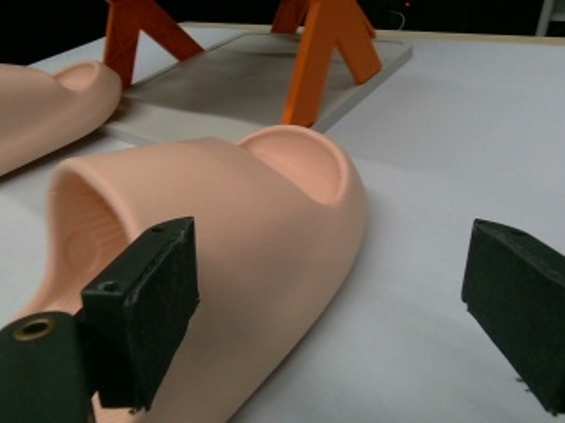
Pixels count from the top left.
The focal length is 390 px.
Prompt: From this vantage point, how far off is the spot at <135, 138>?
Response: around 320 mm

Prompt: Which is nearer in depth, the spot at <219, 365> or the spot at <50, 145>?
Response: the spot at <219, 365>

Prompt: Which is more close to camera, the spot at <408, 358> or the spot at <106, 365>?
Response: the spot at <106, 365>

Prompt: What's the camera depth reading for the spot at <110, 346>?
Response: around 64 mm

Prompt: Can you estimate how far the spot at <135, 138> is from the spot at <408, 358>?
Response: around 270 mm

